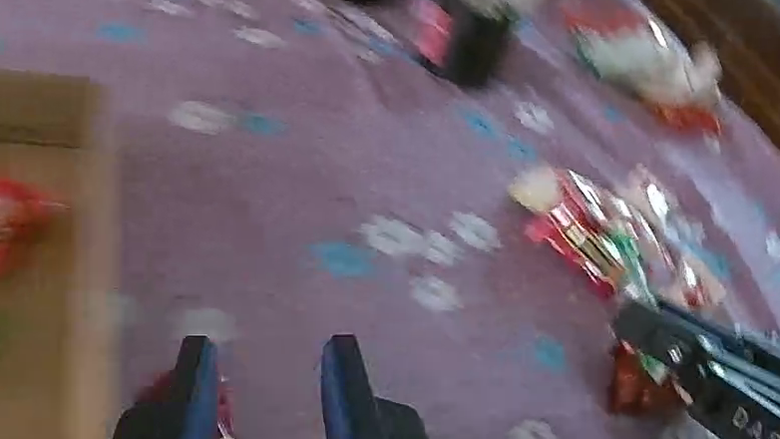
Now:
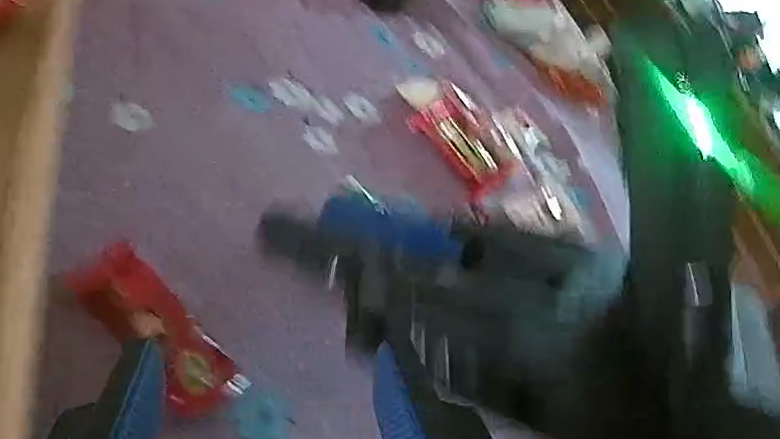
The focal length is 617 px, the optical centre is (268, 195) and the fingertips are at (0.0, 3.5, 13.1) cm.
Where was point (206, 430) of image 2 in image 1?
out of view
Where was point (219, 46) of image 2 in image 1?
[296, 194]
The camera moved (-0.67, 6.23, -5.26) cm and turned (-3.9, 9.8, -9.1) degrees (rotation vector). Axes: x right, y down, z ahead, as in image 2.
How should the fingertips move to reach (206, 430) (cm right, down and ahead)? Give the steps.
Match in image 1: out of view, so can't triangulate
Estimated depth ~ 19.8 cm
Right of the camera ~ -2.1 cm
Down from the camera ~ 8.0 cm
Offset = (right, down, depth) - fingertips = (-2.1, 8.0, 19.8) - (0.0, 3.5, 13.1) = (-2.1, 4.5, 6.7) cm
Between the fingers? no
